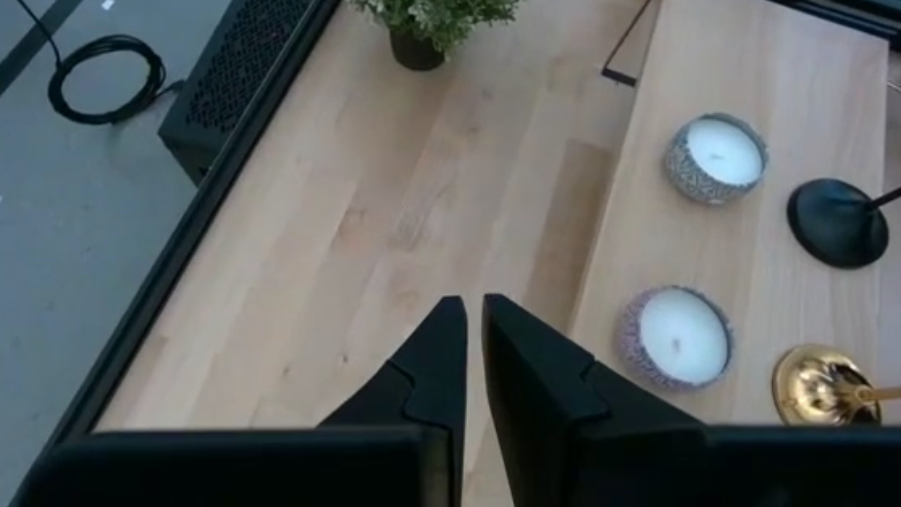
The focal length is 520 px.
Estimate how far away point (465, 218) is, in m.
0.520
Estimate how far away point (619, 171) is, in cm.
38.1
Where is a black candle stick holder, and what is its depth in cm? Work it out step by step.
Position in the image: (838, 222)
Endpoints: (859, 189), (864, 265)
Apparent span = sqrt((864 - 859)^2 + (265 - 189)^2) = 76 px
Real span ≈ 5.4 cm
Depth = focal length * real span / apparent span = 520 * 5.4 / 76 = 36.9 cm
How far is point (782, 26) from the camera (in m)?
0.447
